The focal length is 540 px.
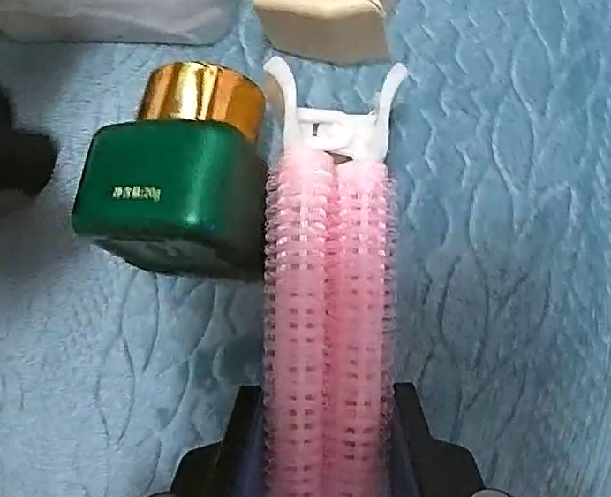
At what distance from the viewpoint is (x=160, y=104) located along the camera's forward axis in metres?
0.113

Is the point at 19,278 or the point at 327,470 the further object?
the point at 19,278

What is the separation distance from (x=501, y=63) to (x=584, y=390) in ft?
0.282

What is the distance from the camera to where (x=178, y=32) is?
0.140 meters

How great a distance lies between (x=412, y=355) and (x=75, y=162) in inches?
4.31

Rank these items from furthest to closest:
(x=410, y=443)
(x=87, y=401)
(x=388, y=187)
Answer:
(x=87, y=401), (x=388, y=187), (x=410, y=443)

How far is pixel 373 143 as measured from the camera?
0.114 m

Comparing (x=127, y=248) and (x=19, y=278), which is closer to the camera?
(x=127, y=248)

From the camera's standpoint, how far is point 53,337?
0.465 ft

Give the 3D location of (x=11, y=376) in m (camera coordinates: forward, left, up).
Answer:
(0.142, 0.088, -0.037)

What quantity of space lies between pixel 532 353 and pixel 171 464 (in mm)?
94

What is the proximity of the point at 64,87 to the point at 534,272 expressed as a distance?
0.485 ft

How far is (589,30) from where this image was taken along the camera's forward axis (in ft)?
0.426

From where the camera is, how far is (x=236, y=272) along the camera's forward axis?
126 mm

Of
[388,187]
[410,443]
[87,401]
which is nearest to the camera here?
[410,443]

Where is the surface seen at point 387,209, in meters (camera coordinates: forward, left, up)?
(0.111, -0.017, 0.008)

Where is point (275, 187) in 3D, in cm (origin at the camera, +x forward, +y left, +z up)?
(11.3, 0.6, 1.3)

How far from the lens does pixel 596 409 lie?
113 mm

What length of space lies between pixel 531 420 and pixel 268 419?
0.200 feet

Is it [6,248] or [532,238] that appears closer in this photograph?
[532,238]

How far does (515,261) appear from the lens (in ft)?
0.403

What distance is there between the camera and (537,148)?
126 mm

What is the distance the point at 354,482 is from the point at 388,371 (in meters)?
0.024
